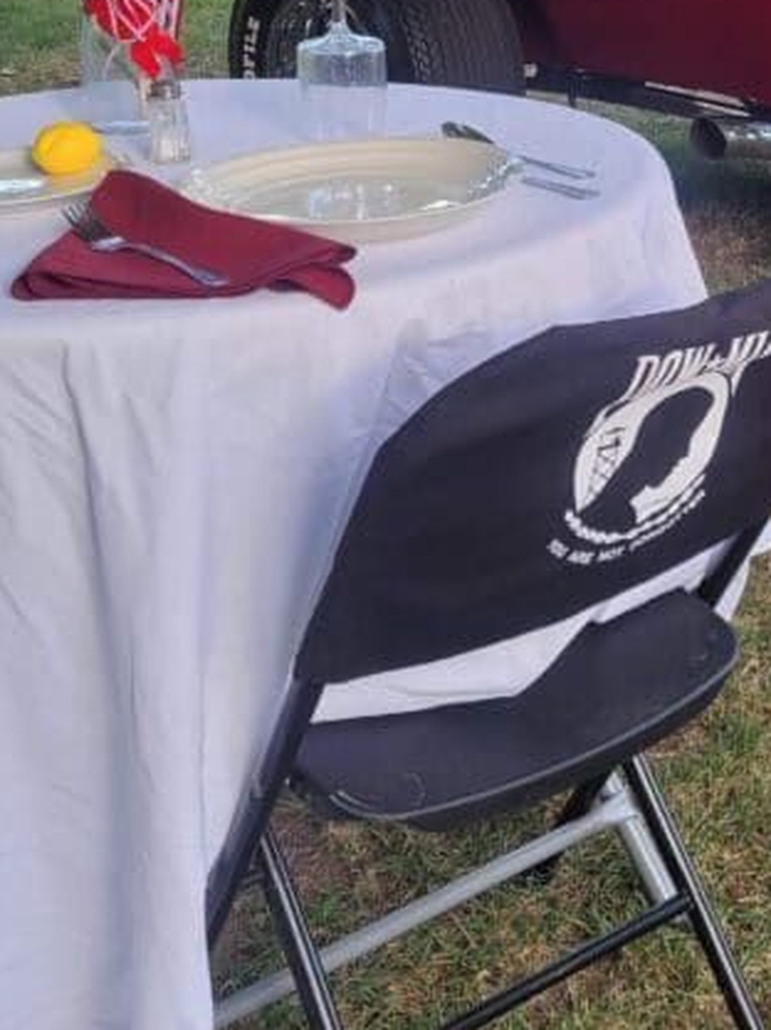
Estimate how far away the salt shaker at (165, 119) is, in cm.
231.4
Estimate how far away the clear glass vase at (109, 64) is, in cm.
242.4
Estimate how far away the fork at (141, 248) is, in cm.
190.6
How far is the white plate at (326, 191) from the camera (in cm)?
219.7
